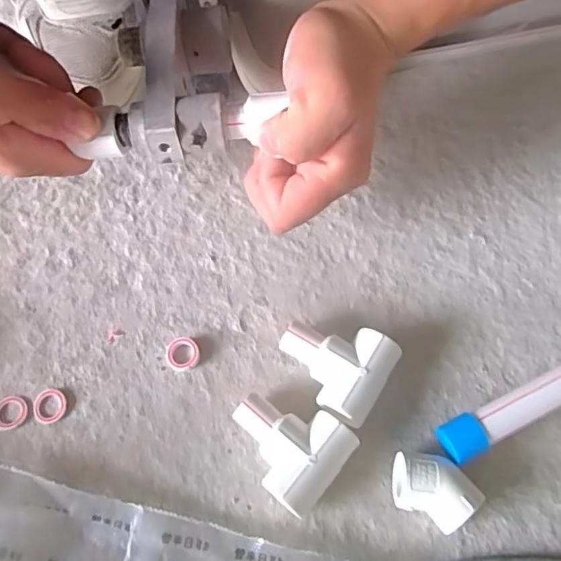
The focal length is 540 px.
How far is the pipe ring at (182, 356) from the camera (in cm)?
34.6
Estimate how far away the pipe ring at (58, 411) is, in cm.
33.5
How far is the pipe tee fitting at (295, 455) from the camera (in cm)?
31.1
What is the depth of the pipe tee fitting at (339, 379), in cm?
32.9
